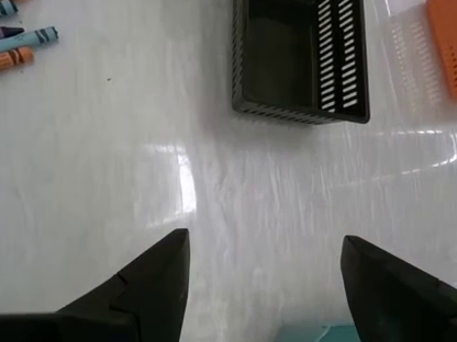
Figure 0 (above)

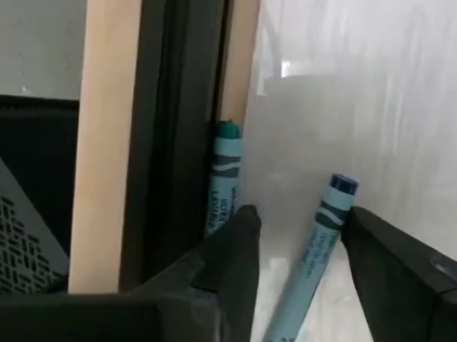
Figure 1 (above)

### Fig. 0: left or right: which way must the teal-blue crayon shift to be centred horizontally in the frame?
right

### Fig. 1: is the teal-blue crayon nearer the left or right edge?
right

